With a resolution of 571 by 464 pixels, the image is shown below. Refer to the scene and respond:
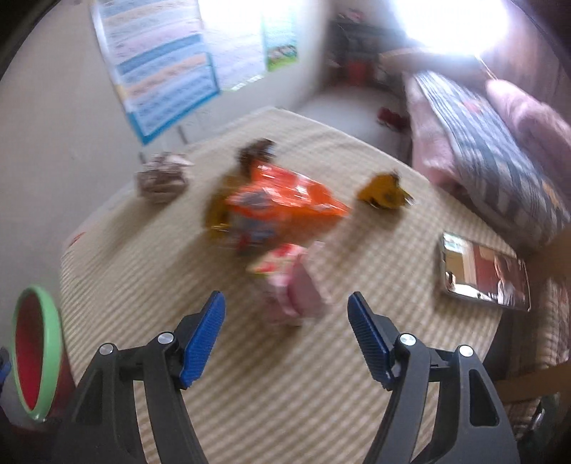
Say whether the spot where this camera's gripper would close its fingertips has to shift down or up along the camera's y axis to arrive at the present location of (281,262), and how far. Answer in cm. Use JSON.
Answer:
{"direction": "up", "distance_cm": 2.0}

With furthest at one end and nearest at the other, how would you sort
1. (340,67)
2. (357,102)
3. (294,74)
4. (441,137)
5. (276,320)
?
(340,67) → (357,102) → (294,74) → (441,137) → (276,320)

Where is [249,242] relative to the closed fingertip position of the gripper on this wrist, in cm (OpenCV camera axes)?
(-3.1, -3.5, 5.1)

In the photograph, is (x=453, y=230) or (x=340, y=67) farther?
(x=340, y=67)

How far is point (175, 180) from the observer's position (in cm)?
25.6

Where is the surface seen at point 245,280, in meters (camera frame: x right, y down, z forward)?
(-0.037, 0.037, 0.198)

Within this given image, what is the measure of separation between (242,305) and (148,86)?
0.680m

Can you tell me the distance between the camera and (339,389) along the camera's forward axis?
0.453 ft

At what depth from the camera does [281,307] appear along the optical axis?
0.152 m

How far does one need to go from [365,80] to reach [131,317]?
245.8 centimetres

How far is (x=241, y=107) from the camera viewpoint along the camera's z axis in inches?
33.96

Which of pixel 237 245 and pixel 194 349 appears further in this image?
pixel 237 245

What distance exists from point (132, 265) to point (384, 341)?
0.265 metres

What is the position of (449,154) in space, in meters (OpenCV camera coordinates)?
(0.251, -0.133, 0.249)

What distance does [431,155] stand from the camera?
0.950 feet

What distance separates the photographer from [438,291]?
0.171 metres

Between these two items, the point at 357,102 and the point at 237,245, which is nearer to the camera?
the point at 237,245

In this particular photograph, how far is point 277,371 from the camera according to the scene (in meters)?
0.151

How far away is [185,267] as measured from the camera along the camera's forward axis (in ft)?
0.690

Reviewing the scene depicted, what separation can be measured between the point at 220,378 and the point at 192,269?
0.110 m

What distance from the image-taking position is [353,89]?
1.664 m

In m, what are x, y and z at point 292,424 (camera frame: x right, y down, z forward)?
(0.005, 0.140, 0.124)

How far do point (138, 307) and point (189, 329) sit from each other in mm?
164

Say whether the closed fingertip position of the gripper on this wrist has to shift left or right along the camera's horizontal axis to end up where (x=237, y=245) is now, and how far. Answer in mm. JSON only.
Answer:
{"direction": "left", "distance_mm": 42}

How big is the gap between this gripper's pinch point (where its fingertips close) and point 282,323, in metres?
0.038

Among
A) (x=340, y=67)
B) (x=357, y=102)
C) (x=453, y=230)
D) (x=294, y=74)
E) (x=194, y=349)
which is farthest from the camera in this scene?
(x=340, y=67)

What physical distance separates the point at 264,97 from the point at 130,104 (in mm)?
764
